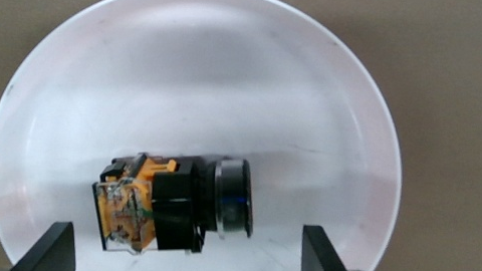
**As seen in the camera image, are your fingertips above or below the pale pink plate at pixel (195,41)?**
below

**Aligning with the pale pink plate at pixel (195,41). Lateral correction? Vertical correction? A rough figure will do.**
0.00 metres right, 0.08 metres up

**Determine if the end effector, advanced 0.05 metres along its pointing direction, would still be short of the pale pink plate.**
nope

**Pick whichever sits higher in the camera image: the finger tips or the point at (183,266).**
the finger tips

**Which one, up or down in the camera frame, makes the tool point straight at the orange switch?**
up

